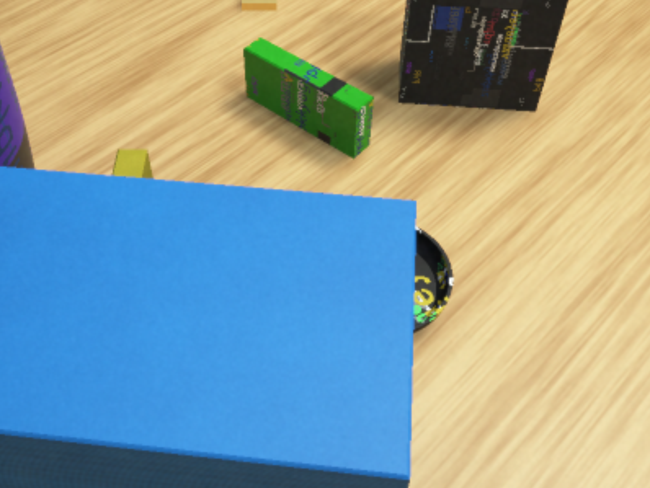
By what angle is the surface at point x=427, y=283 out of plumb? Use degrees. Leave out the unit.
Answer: 88
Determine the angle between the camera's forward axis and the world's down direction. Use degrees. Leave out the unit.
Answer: 38
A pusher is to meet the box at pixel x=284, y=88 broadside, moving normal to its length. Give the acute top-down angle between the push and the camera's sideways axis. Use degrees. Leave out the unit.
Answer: 52
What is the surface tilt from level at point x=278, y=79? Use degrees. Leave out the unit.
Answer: 89
